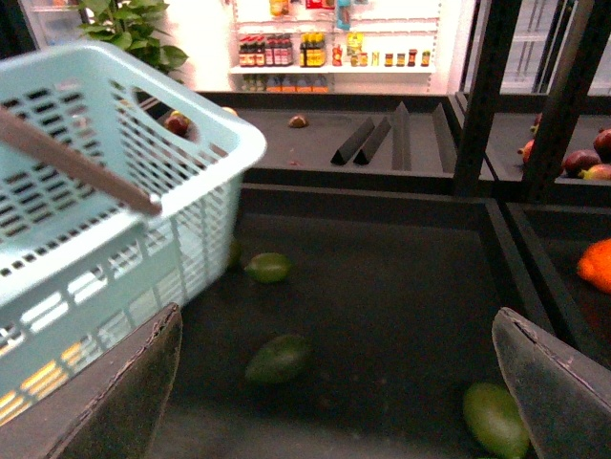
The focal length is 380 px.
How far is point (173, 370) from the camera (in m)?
0.09
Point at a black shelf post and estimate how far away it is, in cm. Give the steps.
Location: (482, 96)
Endpoints: (471, 93), (497, 99)
Apparent size = sqrt((497 - 471)**2 + (99 - 93)**2) = 27 px
Physical size ~ 4.9 cm
Depth = focal length * physical size / apparent size = 380 * 4.9 / 27 = 69.0 cm
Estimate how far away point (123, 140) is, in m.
0.46
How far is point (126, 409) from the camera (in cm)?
7.4
